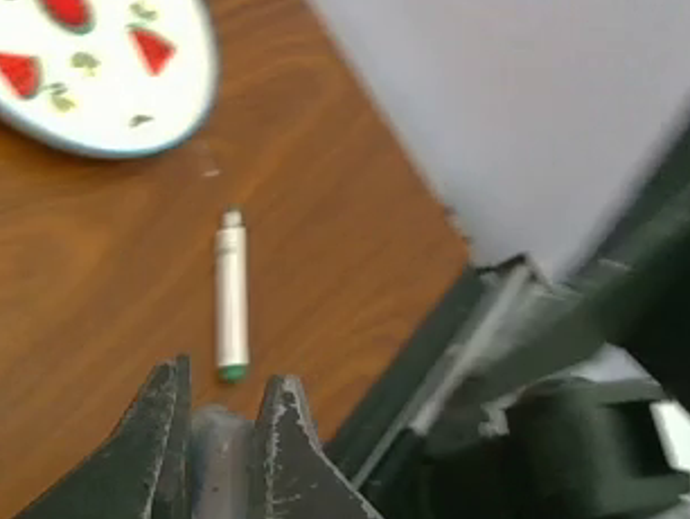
Find the distance between pixel (x=89, y=125) and the camera. I need it in inches.
Answer: 17.9
Estimate the camera's range to pixel (x=416, y=258). I need it in inches.
Answer: 26.2
How far is pixel (x=89, y=125) to pixel (x=537, y=73), in inches?
Answer: 15.7
Checking: how far is pixel (x=682, y=226) from my camera right now, in inches?
Answer: 7.9
Distance, pixel (x=116, y=402) to pixel (x=172, y=249), in inches?
Answer: 4.0
Work out how far pixel (x=537, y=73) is from the camera's viewpoint. I need it in inches.
Answer: 28.2
Does the camera see pixel (x=172, y=249) at a greater distance than pixel (x=373, y=515)? (Y/N)
Answer: Y
